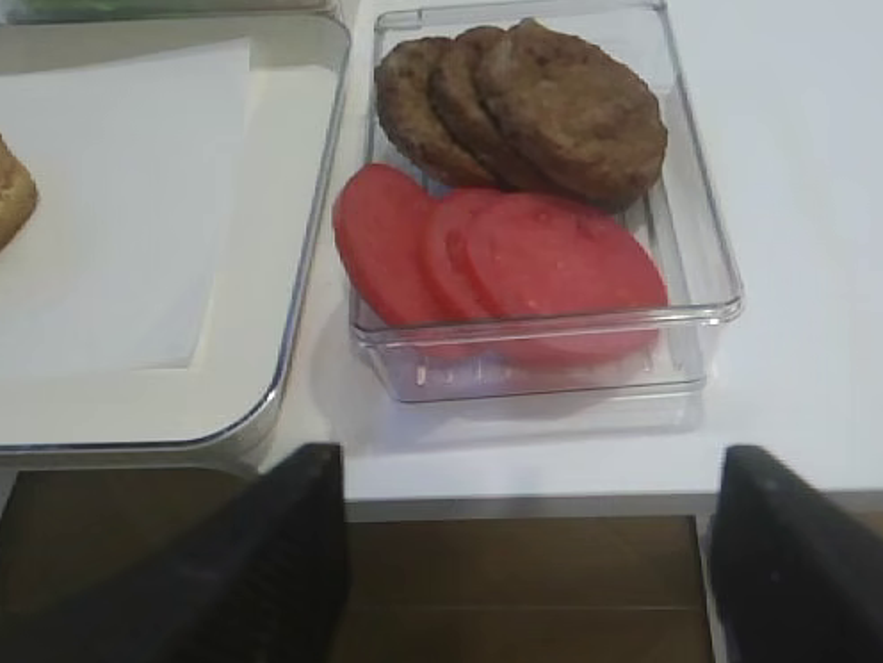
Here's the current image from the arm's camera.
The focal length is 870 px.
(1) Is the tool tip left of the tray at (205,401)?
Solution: No
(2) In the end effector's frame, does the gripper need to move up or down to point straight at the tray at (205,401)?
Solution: Down
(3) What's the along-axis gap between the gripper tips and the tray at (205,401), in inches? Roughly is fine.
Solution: 8 inches
